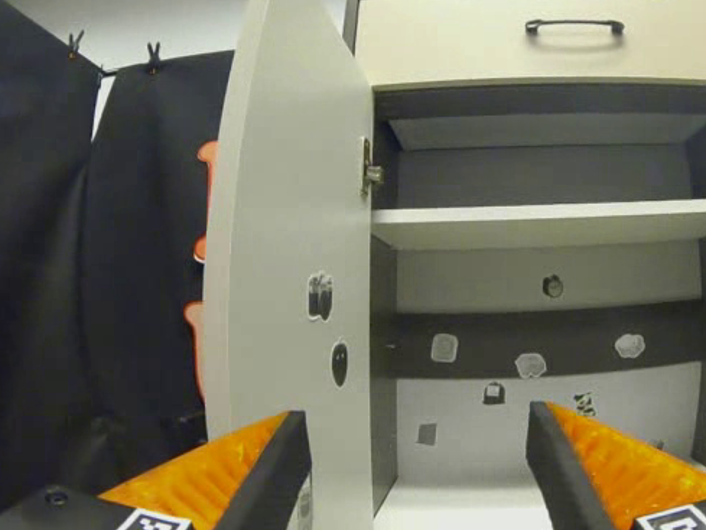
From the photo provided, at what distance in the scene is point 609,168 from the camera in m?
0.484

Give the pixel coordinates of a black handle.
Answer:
[573,26]

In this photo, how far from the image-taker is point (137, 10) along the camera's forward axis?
100.2 centimetres

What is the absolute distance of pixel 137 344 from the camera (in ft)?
2.443

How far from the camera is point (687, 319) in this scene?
1.433 ft

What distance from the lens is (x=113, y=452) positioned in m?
0.756

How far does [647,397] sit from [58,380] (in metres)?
0.946

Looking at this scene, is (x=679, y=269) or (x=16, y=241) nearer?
(x=679, y=269)

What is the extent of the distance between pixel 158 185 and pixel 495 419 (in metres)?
0.656

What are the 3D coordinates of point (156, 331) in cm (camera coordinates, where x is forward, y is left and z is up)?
(73.5, 33.6, -13.7)

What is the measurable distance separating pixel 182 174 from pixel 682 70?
72.5cm

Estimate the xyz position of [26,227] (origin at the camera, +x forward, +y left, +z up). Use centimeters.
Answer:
(71.4, 62.3, 5.1)

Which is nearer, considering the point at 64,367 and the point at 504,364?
the point at 504,364

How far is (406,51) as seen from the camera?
1.190 ft

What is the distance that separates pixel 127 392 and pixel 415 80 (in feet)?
2.481

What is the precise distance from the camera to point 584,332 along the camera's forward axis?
1.578 ft

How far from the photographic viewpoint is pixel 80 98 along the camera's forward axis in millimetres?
836
